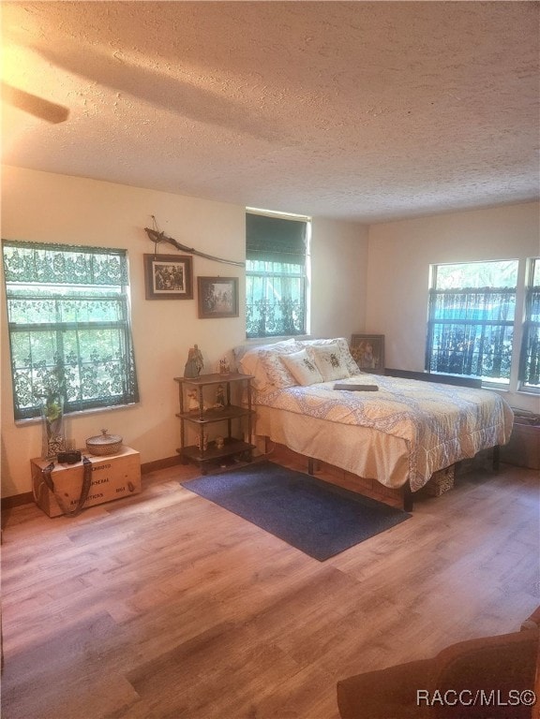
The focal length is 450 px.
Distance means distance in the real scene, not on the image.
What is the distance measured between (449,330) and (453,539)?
9.25 ft

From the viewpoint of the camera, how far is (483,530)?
2.99 metres

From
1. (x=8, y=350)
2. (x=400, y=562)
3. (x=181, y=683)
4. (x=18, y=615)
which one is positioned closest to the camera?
(x=181, y=683)

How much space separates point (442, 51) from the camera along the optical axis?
1.65 metres

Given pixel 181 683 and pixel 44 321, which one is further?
pixel 44 321

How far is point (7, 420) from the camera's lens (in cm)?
322

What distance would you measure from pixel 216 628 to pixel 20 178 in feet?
10.3

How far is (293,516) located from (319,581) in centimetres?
74

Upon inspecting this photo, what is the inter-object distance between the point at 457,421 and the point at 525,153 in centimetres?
192

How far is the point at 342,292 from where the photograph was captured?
5586mm

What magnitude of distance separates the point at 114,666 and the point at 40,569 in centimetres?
95

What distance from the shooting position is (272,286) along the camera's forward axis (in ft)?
16.0

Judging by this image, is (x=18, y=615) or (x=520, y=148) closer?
(x=18, y=615)

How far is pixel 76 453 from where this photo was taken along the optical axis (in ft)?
10.8

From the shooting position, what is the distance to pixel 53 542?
9.30ft

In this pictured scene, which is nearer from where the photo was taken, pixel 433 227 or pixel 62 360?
pixel 62 360

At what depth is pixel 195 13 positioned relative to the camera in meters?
1.42

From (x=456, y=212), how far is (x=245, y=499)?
12.3 feet

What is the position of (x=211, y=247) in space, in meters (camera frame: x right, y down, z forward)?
(-0.56, -1.07, 4.29)

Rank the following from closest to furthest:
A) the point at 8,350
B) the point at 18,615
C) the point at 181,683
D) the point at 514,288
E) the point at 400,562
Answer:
the point at 181,683 → the point at 18,615 → the point at 400,562 → the point at 8,350 → the point at 514,288

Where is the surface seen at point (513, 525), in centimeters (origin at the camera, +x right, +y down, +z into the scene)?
(166, 114, 305)

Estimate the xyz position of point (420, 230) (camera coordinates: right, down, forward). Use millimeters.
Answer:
(1758, -1506, 5223)

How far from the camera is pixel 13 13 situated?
1438mm
